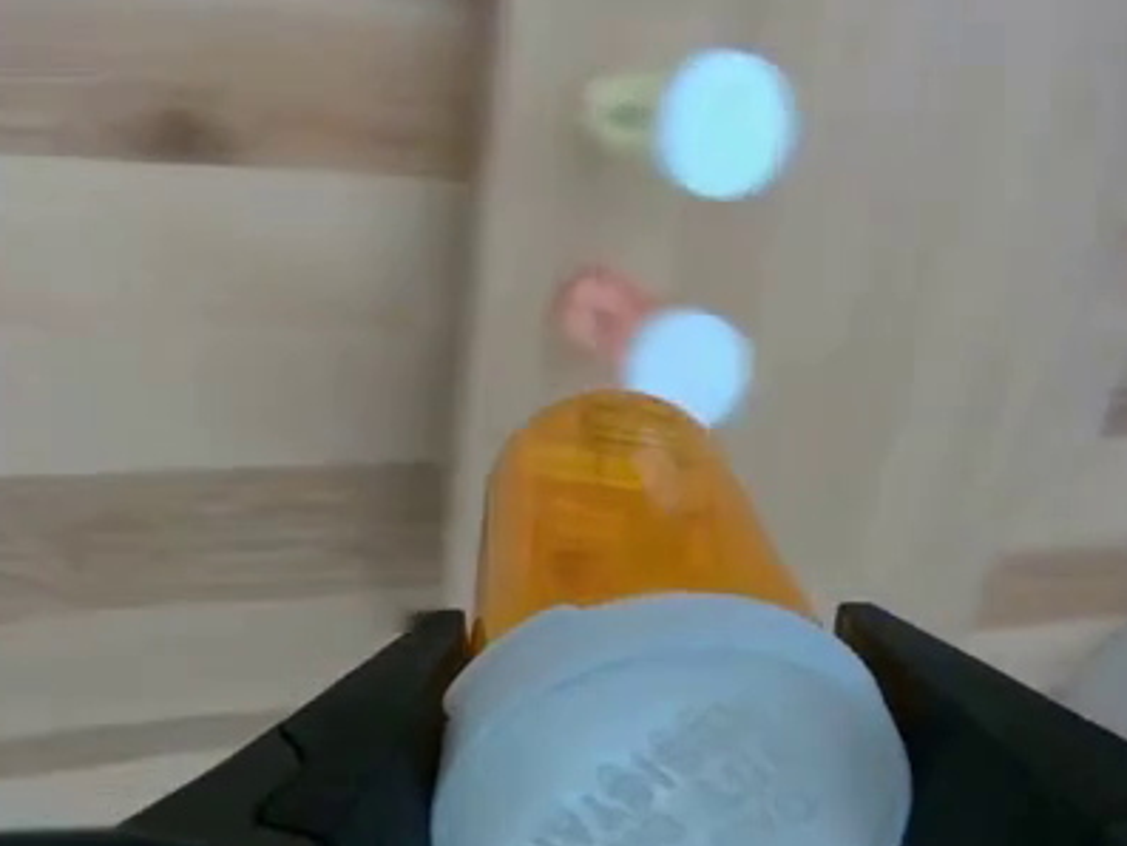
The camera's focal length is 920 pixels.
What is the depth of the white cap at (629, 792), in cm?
8.4
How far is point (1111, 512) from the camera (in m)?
0.396
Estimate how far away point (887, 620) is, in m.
0.102
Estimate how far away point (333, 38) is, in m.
0.239
